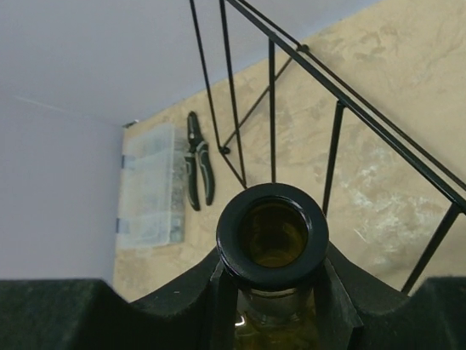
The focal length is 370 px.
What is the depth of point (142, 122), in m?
0.77
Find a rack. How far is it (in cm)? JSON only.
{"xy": [348, 99], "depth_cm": 21.0}
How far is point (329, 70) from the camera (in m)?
0.47
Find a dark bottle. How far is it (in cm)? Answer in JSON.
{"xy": [273, 235], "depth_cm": 11.3}
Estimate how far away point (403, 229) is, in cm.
38.0
